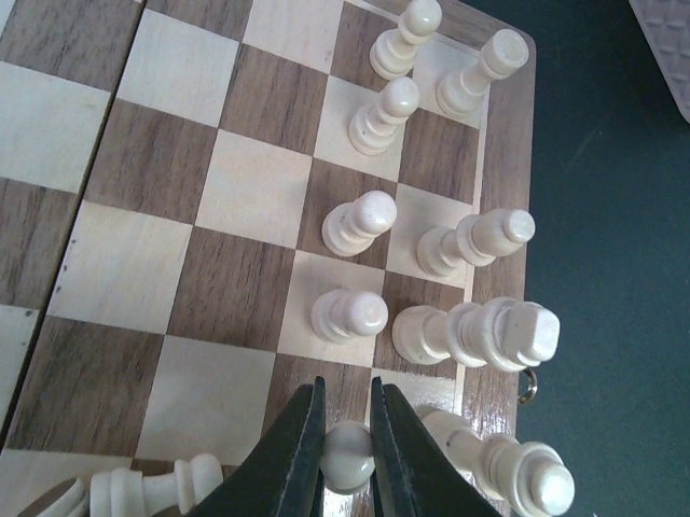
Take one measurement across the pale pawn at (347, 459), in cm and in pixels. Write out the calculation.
Physical size ≈ 1.4 cm
Endpoints: (347, 420), (347, 493)
Size in the image = 493 − 420 = 73 px
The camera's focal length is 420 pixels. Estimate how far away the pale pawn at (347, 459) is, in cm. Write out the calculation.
Distance = focal length × physical size ÷ size in the image = 420 × 1.4 ÷ 73 = 8.1 cm
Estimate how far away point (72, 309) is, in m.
0.10
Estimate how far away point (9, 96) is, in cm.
10.8
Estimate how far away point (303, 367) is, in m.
0.12
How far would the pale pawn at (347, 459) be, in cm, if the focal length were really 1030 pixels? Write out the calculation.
Distance = focal length × physical size ÷ size in the image = 1030 × 1.4 ÷ 73 = 19.8 cm
